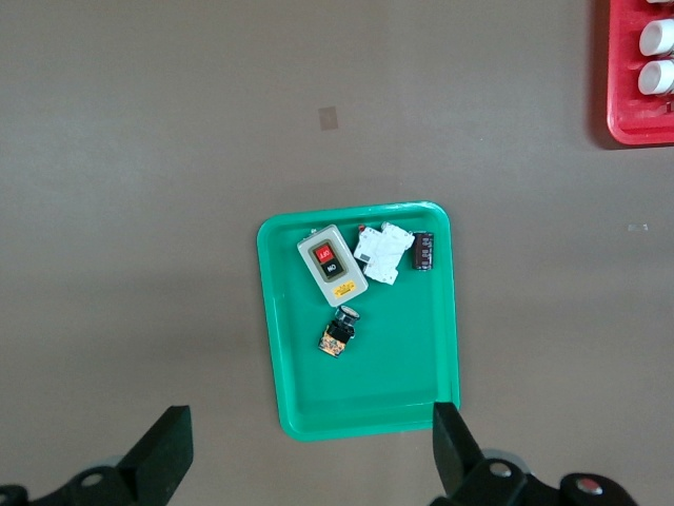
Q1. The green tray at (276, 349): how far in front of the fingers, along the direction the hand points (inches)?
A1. That'd be 15.9 inches.

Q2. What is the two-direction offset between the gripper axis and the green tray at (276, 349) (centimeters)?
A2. The sideways and vertical offset from the gripper's axis to the green tray at (276, 349) is 8.0 centimeters left and 10.3 centimeters down.

